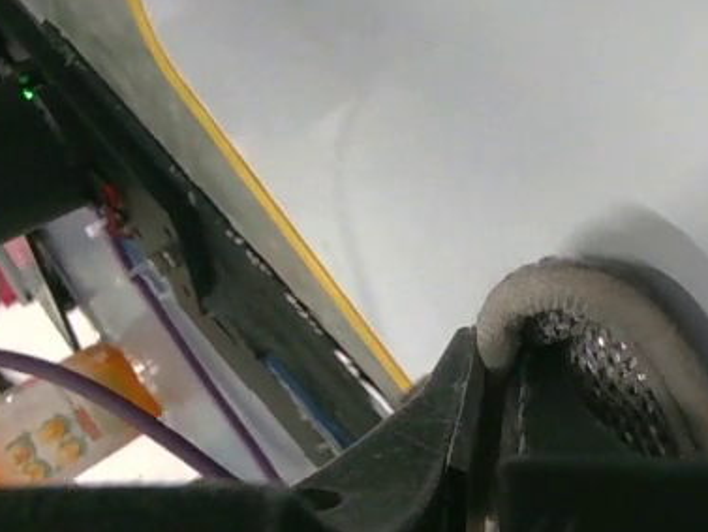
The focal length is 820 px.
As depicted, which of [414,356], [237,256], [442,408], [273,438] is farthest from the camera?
[273,438]

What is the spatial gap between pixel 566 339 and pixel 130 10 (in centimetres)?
17.3

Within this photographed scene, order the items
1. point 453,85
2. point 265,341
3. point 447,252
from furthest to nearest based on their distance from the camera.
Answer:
1. point 265,341
2. point 447,252
3. point 453,85

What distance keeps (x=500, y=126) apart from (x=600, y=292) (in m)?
0.029

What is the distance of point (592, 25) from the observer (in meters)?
0.093

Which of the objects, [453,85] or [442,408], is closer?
[442,408]

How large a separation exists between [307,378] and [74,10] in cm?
14.6

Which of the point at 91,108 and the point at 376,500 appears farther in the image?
the point at 91,108

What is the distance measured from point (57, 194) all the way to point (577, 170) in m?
0.298

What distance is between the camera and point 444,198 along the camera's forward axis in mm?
147

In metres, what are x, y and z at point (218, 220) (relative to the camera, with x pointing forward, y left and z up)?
(0.289, 0.043, 0.015)

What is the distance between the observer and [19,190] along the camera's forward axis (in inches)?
13.99

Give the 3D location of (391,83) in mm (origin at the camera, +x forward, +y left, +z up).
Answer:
(140, -7, 31)

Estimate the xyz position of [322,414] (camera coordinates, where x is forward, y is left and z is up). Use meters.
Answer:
(0.312, 0.010, -0.055)

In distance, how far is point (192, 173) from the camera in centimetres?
28.7

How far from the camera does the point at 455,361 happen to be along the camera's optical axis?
0.123m

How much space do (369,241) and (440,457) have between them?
0.336ft

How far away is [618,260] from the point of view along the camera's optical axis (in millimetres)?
113

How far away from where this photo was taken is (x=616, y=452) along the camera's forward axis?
85mm

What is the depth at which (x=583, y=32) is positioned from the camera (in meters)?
0.095

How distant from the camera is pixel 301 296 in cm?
26.2

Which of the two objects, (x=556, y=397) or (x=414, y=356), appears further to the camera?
(x=414, y=356)

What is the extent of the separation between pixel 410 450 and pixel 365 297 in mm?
121
